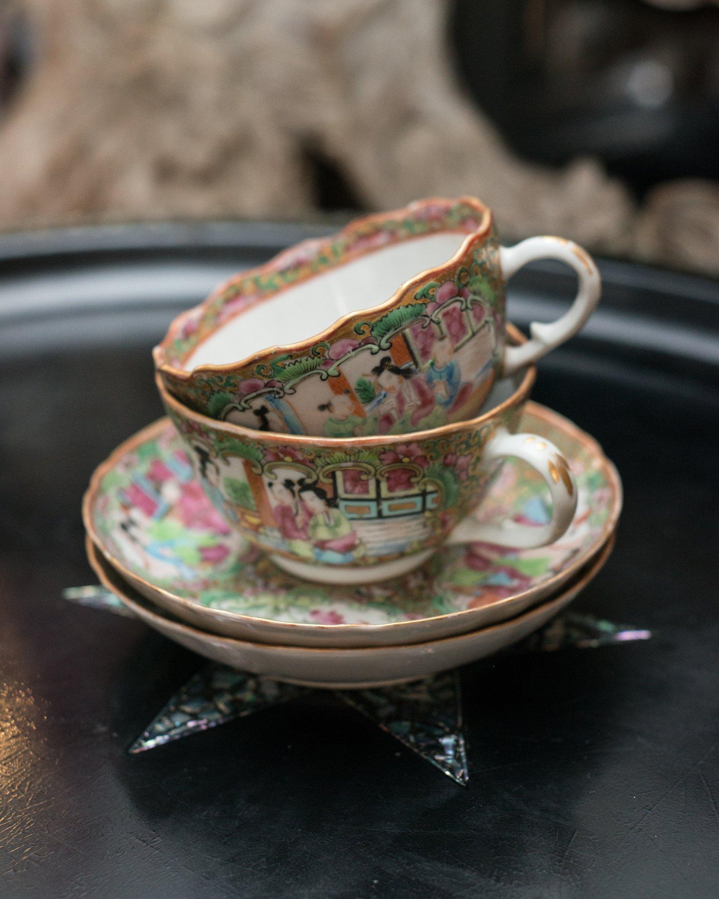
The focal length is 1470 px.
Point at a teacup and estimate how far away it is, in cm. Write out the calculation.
Position in the image: (369, 330)
Endpoints: (161, 377), (596, 269)
Size in pixels = sqrt((596 - 161)^2 + (377 - 269)^2) = 448 px
Actual size ≈ 11.5 cm
Distance from the camera = focal length * actual size / size in pixels = 1470 * 11.5 / 448 = 37.7 cm
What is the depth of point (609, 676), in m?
0.372
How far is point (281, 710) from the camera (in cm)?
36.5
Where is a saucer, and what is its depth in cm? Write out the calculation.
Position in the image: (312, 614)
Endpoints: (101, 551), (595, 551)
Size in pixels = 595 - 101 = 494 px
Actual size ≈ 13.5 cm
Distance from the camera = focal length * actual size / size in pixels = 1470 * 13.5 / 494 = 40.2 cm
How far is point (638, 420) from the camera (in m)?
0.482
